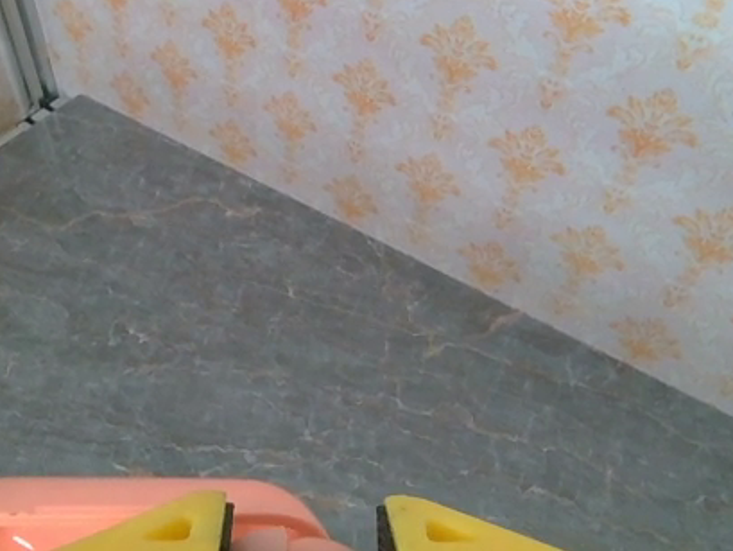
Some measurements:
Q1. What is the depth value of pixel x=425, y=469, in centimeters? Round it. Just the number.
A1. 54

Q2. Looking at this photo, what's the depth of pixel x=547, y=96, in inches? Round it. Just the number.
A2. 20

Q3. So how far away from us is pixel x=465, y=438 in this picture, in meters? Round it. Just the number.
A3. 0.56

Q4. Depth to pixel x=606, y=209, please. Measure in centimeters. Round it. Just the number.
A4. 54

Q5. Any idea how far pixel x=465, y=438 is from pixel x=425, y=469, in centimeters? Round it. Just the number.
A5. 4

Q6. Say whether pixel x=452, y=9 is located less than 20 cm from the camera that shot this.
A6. nope

